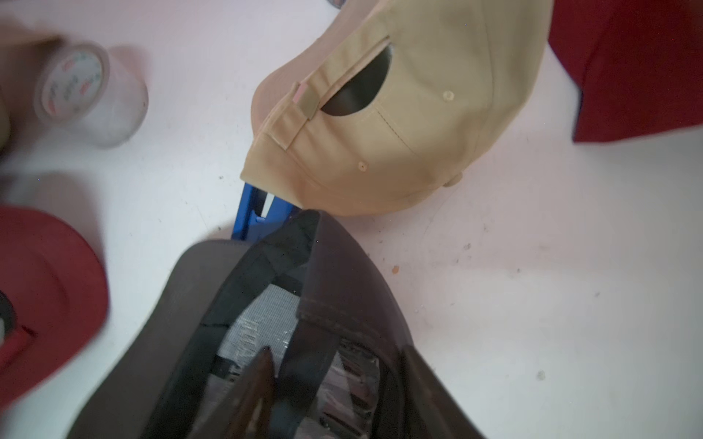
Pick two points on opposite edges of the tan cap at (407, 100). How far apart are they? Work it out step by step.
Real size ≈ 13.6 cm
Edges: (349, 35), (465, 166)
Size in pixels = sqrt((465 - 349)^2 + (166 - 35)^2) = 175 px
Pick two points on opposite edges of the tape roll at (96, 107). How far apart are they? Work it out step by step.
Real size ≈ 9.1 cm
Edges: (75, 135), (110, 55)
Size in pixels = sqrt((110 - 75)^2 + (135 - 55)^2) = 87 px
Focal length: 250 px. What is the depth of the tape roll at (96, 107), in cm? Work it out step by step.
Distance = focal length * real size / size in pixels = 250 * 9.1 / 87 = 26.1 cm
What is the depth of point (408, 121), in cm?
22.2
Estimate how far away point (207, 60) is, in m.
0.307
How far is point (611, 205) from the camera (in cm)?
20.1
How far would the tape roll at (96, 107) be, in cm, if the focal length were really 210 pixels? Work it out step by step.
Distance = focal length * real size / size in pixels = 210 * 9.1 / 87 = 22.0 cm
